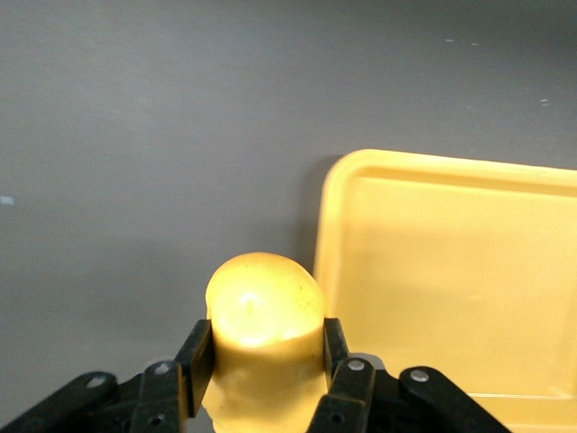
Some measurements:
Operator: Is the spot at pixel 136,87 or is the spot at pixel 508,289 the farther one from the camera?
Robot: the spot at pixel 508,289
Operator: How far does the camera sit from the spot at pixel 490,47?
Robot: ~301 millimetres
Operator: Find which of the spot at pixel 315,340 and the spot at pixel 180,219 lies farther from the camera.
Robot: the spot at pixel 180,219
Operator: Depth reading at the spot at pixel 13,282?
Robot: ~306 millimetres
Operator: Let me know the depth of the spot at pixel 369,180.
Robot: ~308 millimetres
